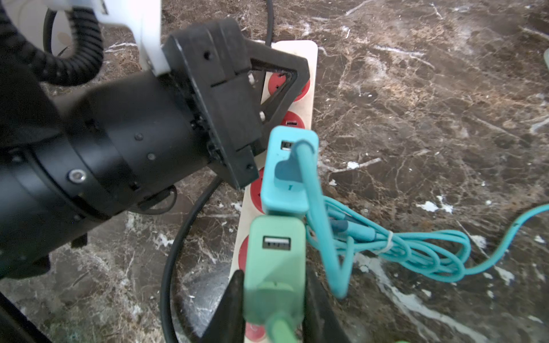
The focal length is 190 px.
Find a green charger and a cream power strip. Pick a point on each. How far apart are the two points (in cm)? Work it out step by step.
Green charger: at (274, 243), depth ≈ 8.1 cm
Cream power strip: at (311, 50), depth ≈ 17.7 cm
Gap across the image ≈ 13.7 cm
Depth gap = 17.7 − 8.1 = 9.6 cm
Distance = √(gap across the image² + depth gap²) = √(13.7² + 9.6²) = 16.7 cm
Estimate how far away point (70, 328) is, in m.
0.165
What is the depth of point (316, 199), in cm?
6.2
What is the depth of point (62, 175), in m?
0.073
